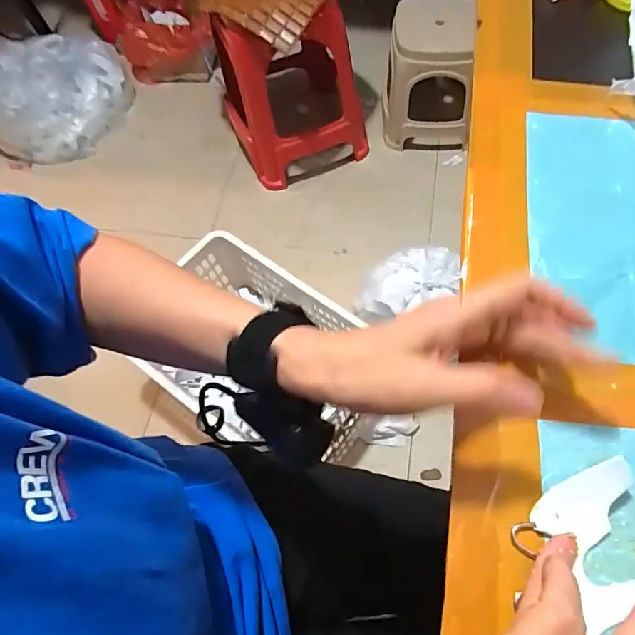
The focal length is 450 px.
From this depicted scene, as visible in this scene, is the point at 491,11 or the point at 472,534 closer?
the point at 472,534

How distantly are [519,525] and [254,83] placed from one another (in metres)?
1.141

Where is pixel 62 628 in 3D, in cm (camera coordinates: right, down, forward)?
(-10.7, 13.5, 20.6)

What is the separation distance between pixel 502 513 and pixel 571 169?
0.269m

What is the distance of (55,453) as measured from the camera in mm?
247

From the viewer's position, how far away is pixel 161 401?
0.969 m

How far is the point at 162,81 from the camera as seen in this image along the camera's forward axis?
5.142ft

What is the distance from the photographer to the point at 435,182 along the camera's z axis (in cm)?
131.2

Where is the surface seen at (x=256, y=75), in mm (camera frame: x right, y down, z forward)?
(-123, -550, 1101)

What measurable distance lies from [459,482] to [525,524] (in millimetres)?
42

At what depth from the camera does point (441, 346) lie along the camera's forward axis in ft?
0.701

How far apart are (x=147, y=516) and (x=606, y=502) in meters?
0.268

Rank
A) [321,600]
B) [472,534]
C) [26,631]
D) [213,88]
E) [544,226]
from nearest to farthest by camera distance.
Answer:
[26,631] → [472,534] → [544,226] → [321,600] → [213,88]

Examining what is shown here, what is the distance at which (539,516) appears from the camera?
8.94 inches

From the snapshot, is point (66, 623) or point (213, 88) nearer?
point (66, 623)

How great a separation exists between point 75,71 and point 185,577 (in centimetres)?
155.7

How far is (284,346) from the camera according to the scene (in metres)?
0.255

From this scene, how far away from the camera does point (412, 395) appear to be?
20.5 cm

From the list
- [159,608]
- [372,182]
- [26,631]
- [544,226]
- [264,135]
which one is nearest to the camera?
[26,631]

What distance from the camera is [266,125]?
1.205 metres

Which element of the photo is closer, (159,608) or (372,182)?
(159,608)

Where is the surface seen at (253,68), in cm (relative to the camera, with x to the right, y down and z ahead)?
(-12.8, -56.0, 109.1)

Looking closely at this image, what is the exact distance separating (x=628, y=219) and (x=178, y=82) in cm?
156.1
